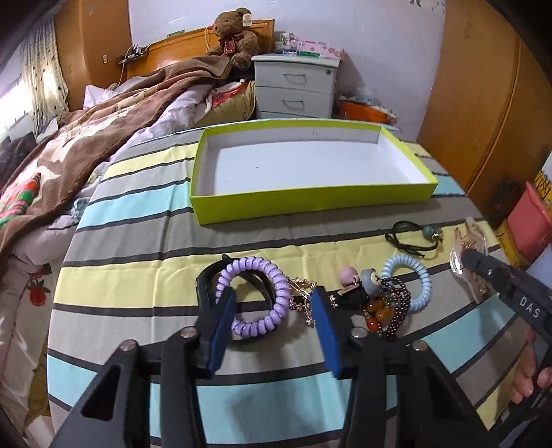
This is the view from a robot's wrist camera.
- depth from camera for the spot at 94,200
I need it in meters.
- about 0.220 meters
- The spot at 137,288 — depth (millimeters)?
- about 149 millimeters
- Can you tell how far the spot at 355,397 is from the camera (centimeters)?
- about 4.5 centimeters
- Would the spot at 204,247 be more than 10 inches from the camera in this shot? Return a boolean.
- false
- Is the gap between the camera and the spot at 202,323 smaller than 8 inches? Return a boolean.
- true
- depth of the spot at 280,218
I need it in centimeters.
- about 19.7 centimeters
